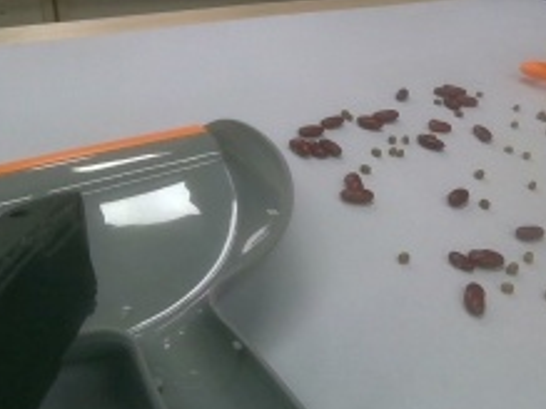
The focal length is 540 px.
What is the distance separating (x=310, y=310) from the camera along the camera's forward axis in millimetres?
207

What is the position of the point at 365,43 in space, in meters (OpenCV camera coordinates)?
(0.079, -0.138, 0.457)

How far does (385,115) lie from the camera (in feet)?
1.12

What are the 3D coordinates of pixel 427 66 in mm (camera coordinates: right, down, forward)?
(124, -111, 425)

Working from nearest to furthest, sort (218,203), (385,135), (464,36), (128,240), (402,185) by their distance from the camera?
(128,240) < (218,203) < (402,185) < (385,135) < (464,36)

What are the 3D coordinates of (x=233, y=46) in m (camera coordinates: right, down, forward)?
(-0.031, -0.126, 0.425)

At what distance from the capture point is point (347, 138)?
1.046 ft

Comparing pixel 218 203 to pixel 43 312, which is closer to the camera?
pixel 43 312

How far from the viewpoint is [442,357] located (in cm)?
19.4

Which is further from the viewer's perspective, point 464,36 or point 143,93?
point 464,36

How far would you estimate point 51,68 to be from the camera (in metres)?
0.36

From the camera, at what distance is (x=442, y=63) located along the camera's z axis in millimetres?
435

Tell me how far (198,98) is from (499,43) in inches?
12.10

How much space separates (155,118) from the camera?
1.048 feet

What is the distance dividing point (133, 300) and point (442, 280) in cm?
12.4

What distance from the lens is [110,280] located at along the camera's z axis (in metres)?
0.21

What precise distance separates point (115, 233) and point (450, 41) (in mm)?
373

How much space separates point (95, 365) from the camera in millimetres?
180

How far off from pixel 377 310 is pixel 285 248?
0.05m

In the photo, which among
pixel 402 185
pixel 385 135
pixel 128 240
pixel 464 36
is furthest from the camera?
pixel 464 36

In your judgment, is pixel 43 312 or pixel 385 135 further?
pixel 385 135

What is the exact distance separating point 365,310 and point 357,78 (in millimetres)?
230

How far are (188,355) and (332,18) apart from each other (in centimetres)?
42.7
